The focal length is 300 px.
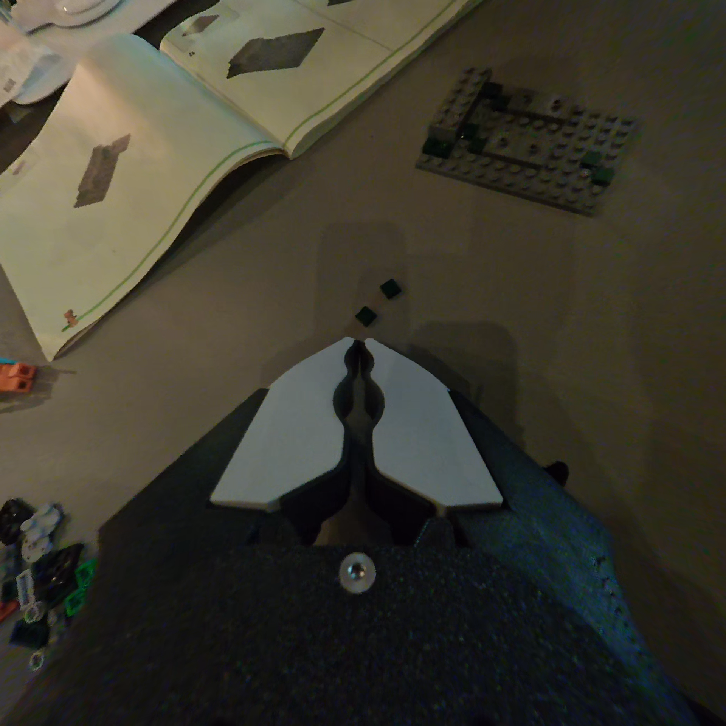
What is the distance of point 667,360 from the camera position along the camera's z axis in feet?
0.428

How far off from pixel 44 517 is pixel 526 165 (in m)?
0.306

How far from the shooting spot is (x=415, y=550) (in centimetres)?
5.2

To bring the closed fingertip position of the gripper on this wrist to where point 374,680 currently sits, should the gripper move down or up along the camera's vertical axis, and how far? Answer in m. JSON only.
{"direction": "down", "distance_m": 0.050}

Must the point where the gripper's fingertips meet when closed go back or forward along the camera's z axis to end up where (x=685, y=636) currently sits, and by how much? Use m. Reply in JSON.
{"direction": "back", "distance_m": 0.038}

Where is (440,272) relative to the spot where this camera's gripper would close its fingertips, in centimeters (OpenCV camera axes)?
(4.2, -3.8, 1.5)

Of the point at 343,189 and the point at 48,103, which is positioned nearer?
the point at 343,189

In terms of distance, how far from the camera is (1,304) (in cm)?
20.0

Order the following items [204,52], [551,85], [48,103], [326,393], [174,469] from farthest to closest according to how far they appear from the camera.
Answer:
[48,103], [204,52], [551,85], [326,393], [174,469]

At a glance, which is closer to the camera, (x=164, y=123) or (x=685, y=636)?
(x=685, y=636)

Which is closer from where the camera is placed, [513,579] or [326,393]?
[513,579]

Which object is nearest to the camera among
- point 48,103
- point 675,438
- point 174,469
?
point 174,469

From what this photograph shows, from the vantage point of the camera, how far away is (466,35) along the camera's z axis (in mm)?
200

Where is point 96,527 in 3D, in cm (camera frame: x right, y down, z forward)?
(-13.1, 8.1, 15.0)

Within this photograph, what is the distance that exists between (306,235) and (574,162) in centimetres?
14.8

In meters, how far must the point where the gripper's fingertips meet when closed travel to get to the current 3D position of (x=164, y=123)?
0.195

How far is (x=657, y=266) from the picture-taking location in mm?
141

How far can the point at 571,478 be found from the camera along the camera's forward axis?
0.408 feet

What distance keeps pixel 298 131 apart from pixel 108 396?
194mm

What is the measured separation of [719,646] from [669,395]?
0.086 m

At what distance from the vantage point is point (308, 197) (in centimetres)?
18.5

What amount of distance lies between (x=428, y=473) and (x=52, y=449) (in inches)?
8.19

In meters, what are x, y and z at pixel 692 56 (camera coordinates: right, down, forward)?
(0.182, -0.169, 0.168)

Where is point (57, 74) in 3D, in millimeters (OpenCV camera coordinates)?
(-258, -243, 257)

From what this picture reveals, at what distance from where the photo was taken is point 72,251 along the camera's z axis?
200 mm

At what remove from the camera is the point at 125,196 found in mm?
196

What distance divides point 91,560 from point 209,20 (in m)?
0.377
